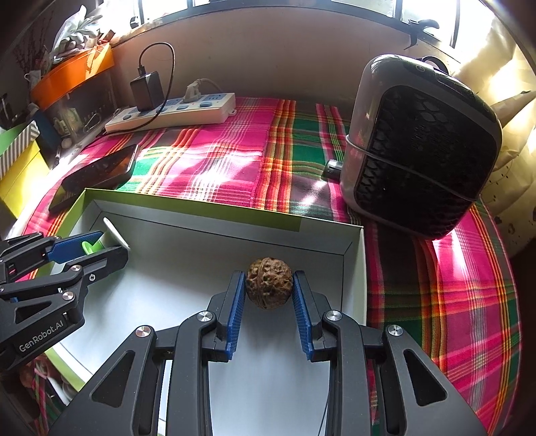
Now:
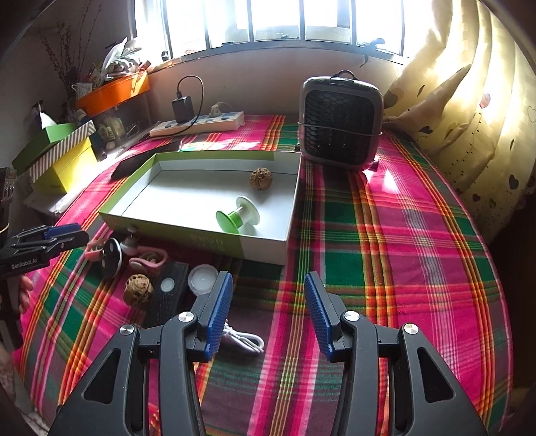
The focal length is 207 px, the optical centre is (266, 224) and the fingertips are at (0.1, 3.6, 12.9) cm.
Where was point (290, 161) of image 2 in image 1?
[334, 235]
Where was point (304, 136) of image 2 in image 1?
[359, 173]
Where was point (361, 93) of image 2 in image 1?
[481, 118]
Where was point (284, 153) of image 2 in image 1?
[322, 221]
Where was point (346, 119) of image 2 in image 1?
[445, 160]
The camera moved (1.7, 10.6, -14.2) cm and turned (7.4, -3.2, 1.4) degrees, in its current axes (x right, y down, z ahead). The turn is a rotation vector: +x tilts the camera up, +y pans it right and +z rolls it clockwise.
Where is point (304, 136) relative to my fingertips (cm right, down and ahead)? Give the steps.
Match in image 1: (359, 173)
Lens distortion: small
With the camera's turn undone = (359, 173) rotated by (-7.4, 3.2, -1.4) degrees = (370, 197)
Shift in x = 370 - 304 = 66 px
Pixels from centre = 370 - 266 = 104 px
Depth = (focal length * move right - pixels from centre * move ahead) / shift = (207 * 1.7 - 104 * (-14.2)) / 66 = (351.9 - (-1476.8)) / 66 = 1828.7 / 66 = 27.7 cm
Right of the camera ~ 5.5 cm
Down from the camera ~ -12.8 cm
Offset = (right, down, depth) - fingertips = (5.5, -12.8, 27.7) - (0.1, 3.6, 12.9) = (5.4, -16.4, 14.8) cm
If I closed now, would that point be between the fingertips? no
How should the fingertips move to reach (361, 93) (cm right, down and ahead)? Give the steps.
Match in image 1: (481, 118)
Lens distortion: too large to triangulate
Depth by eye ~ 19.9 cm
Right of the camera ~ 11.9 cm
Down from the camera ~ -16.4 cm
Offset = (right, down, depth) - fingertips = (11.9, -16.4, 19.9) - (0.1, 3.6, 12.9) = (11.8, -20.0, 7.0) cm
If I closed now, would that point be between the fingertips? no
